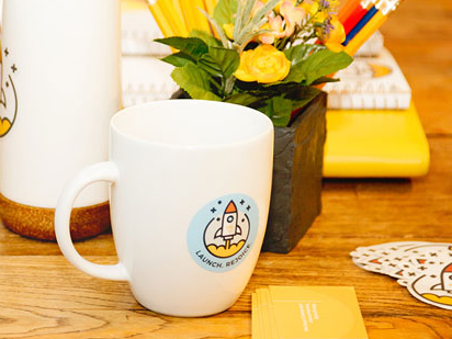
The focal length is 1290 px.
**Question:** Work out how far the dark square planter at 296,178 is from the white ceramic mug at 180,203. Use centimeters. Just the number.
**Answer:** 12.0

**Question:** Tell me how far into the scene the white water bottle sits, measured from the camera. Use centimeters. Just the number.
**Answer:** 75.6

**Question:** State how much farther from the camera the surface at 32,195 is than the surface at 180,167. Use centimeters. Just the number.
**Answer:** 11.0

